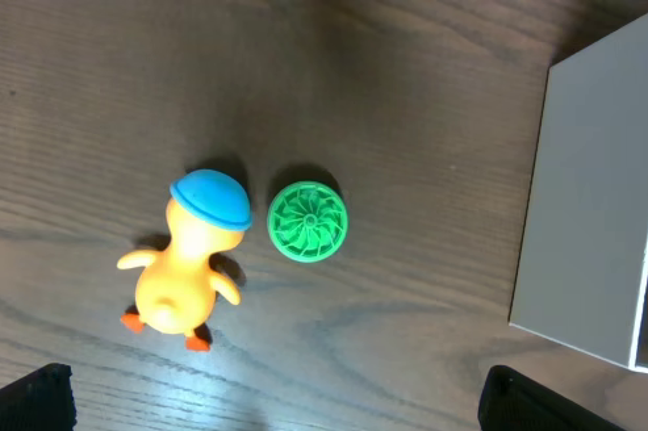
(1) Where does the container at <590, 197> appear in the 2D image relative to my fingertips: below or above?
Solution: Above.
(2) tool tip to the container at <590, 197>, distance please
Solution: 243 mm.
